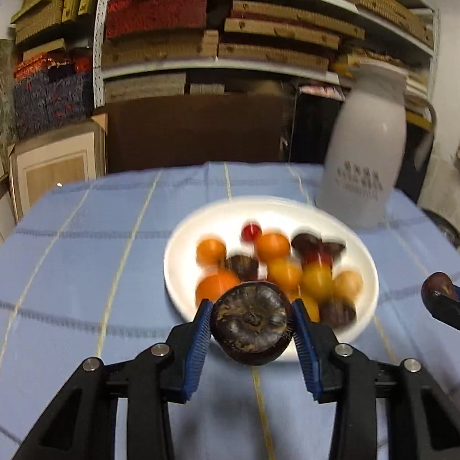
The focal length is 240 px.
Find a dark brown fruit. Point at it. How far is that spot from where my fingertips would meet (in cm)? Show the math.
Where the fingertips would meet: pixel (250, 309), depth ≈ 13.1 cm
Dark brown fruit: pixel (251, 324), depth ≈ 10.5 cm
Ahead = object depth − fingertip depth = 10.5 − 13.1 = -2.6 cm
Right of the fingertips ≈ 0.0 cm
Down from the fingertips ≈ 0.1 cm
Distance = √(ahead² + right² + down²) = √((-2.6)² + 0.0² + 0.1²) = 2.6 cm
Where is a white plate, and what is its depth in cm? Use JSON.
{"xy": [223, 218], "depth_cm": 34.5}
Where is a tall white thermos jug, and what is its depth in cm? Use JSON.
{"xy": [368, 137], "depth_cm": 30.7}
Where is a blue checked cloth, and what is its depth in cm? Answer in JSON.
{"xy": [88, 234], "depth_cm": 32.4}
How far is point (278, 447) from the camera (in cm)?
14.3
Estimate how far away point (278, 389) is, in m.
0.187
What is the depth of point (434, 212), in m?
1.148
